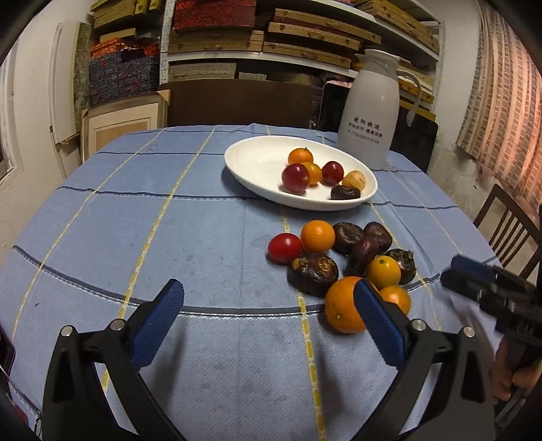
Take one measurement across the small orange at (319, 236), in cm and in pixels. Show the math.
True span ≈ 3.6 cm
Edge pixels: (300, 236), (335, 236)
Span in the image = 335 - 300 = 35 px
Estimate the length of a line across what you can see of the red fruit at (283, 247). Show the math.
True span ≈ 3.3 cm
Edge pixels: (270, 257), (298, 237)
Span in the image = √((298 - 270)² + (257 - 237)²) = 34 px
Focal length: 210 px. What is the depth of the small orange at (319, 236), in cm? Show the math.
Distance = focal length × true span / span in the image = 210 × 3.6 / 35 = 21.6 cm
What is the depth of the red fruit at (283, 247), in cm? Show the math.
Distance = focal length × true span / span in the image = 210 × 3.3 / 34 = 20.4 cm
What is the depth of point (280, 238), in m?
0.20
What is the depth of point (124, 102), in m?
0.85
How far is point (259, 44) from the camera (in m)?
0.83
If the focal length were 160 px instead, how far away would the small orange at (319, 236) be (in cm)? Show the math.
Distance = focal length × true span / span in the image = 160 × 3.6 / 35 = 16.5 cm
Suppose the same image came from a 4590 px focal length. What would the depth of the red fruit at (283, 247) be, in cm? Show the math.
Distance = focal length × true span / span in the image = 4590 × 3.3 / 34 = 445.5 cm
